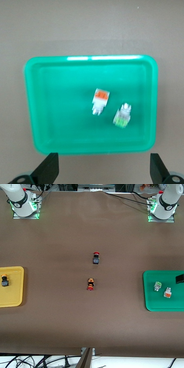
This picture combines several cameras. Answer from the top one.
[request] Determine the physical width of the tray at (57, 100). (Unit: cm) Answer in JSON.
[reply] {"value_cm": 33.1}
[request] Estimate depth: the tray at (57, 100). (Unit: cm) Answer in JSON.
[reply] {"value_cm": 42.2}
